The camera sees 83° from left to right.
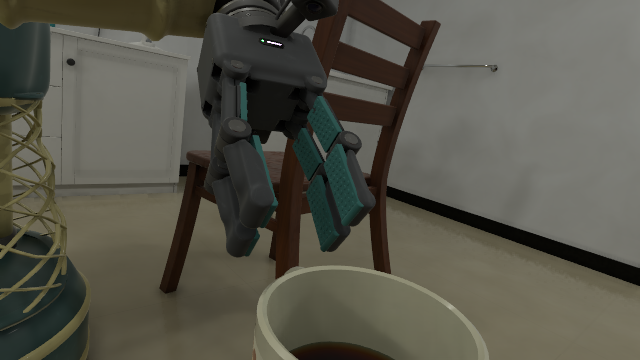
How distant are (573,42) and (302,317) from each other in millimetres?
2545

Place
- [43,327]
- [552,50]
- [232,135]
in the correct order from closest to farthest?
[232,135], [43,327], [552,50]

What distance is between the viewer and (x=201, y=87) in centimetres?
25.9

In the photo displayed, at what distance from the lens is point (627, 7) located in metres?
1.897

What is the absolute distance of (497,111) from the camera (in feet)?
7.881

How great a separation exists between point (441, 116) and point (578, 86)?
2.816 feet

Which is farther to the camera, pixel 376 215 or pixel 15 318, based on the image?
pixel 376 215

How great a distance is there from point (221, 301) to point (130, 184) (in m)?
1.257

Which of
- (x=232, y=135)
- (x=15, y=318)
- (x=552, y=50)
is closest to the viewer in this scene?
(x=232, y=135)

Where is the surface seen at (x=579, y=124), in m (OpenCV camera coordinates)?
(1.474, -0.315, 2.062)

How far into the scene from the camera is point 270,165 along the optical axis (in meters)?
1.060

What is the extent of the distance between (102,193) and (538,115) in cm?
258.4

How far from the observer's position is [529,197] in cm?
226.3

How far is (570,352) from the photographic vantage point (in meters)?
1.168

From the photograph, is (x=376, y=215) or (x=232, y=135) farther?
(x=376, y=215)

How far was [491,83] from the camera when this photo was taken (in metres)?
2.429

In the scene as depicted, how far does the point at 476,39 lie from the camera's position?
250.2 centimetres

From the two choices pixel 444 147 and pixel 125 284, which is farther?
pixel 444 147

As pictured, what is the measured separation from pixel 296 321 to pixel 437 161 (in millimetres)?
2724

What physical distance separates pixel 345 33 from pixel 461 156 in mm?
1617

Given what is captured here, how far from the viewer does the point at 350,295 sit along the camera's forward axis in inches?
7.27

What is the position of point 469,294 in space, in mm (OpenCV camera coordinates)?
(607, 465, 1473)

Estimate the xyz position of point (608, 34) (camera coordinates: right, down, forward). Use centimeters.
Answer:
(155.6, -78.5, 195.8)
